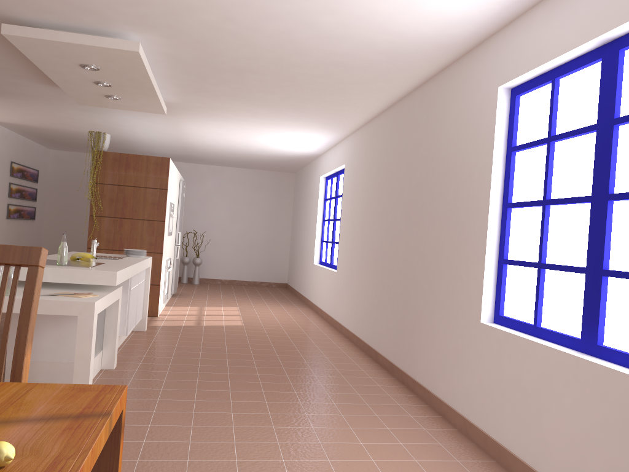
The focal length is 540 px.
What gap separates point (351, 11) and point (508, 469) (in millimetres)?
2705

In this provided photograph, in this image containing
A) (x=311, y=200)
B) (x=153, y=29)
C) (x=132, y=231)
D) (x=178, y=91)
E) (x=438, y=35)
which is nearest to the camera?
(x=438, y=35)

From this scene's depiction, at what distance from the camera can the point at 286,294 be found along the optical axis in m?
10.6

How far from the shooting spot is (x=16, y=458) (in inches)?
36.2

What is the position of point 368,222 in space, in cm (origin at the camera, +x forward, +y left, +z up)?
(591, -58, 14)

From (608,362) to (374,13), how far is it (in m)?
2.25

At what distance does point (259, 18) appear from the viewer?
135 inches

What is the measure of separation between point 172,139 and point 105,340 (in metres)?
4.93

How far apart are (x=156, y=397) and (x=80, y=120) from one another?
16.8 ft

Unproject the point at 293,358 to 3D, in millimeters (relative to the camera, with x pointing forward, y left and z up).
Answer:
(5096, 198, -1146)

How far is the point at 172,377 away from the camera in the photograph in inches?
163

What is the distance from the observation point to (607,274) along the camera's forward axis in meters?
2.40

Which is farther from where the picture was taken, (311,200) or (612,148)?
(311,200)

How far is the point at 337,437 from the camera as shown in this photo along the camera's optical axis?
3.15 m

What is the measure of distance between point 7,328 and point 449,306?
9.39 feet

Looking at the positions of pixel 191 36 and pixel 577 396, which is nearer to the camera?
pixel 577 396

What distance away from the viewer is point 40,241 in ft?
35.5

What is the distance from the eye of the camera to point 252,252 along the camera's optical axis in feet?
38.4

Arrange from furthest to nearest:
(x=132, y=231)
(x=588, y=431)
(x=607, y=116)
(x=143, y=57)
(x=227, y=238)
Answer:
(x=227, y=238), (x=132, y=231), (x=143, y=57), (x=607, y=116), (x=588, y=431)

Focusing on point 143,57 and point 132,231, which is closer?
point 143,57

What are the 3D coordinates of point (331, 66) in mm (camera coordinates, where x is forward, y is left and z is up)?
(4279, -133, 1334)

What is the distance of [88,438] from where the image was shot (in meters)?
1.03

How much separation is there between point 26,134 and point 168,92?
4.94 meters
